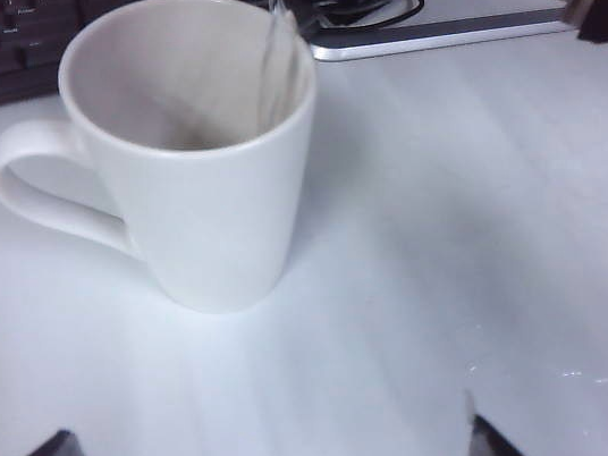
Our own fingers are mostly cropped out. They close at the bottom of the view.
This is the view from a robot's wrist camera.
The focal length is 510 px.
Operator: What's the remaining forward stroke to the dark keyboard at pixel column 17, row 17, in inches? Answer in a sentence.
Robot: For the fingertips to be even with the dark keyboard at pixel column 17, row 17, the arm must advance 11in.
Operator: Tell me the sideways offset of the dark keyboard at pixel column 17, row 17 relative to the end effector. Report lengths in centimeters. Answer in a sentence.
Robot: The side offset from the fingertips to the dark keyboard at pixel column 17, row 17 works out to 19cm left.
